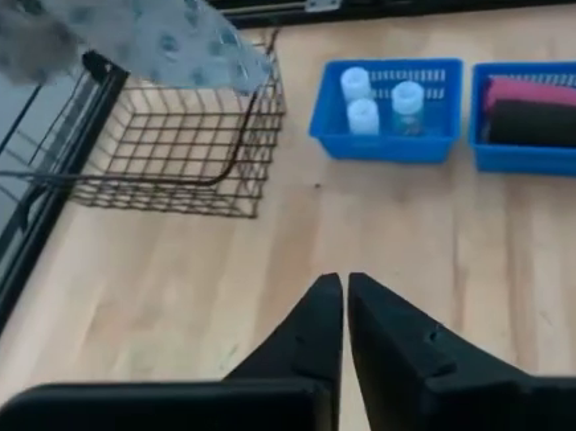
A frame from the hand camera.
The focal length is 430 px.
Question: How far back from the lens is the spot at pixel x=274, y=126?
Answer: About 55.1cm

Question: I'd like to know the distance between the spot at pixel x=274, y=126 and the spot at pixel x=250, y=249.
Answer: About 17.3cm

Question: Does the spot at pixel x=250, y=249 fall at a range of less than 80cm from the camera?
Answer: Yep

